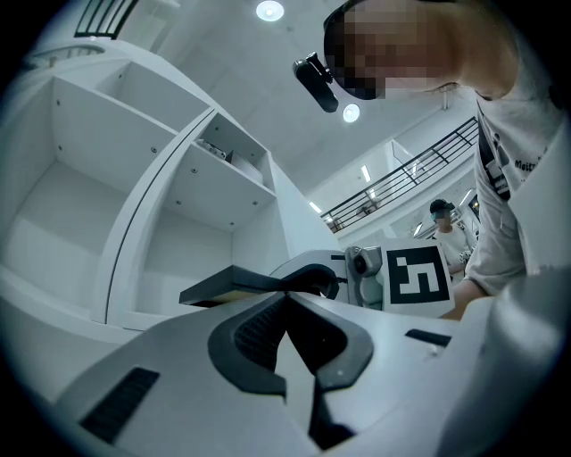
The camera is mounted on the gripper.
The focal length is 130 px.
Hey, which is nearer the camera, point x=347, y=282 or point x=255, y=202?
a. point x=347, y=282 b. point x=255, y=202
a.

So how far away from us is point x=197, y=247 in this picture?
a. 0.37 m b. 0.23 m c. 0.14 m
a.

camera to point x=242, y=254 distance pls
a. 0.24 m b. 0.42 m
b.

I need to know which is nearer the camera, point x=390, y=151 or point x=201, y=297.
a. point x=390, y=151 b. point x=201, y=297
b.

